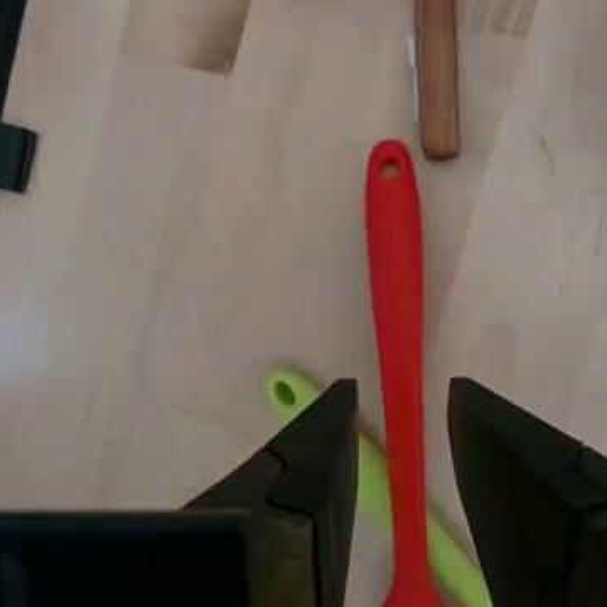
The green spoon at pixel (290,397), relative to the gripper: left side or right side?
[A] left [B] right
[A]
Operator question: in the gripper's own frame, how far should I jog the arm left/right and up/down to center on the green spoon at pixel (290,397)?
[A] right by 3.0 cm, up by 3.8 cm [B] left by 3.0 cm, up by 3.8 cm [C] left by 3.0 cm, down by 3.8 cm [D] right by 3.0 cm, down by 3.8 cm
[C]
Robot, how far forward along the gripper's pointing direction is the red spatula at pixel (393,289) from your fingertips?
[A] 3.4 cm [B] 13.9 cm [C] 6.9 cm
[C]
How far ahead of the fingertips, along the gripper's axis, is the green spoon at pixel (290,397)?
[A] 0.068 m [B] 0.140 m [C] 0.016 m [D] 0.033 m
[A]
